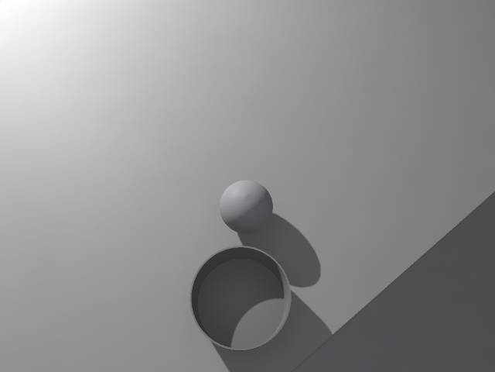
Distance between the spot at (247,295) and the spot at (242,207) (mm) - 106 mm
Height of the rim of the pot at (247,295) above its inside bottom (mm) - 40 mm
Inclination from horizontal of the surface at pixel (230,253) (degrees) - 88°
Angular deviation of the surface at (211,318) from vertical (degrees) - 90°
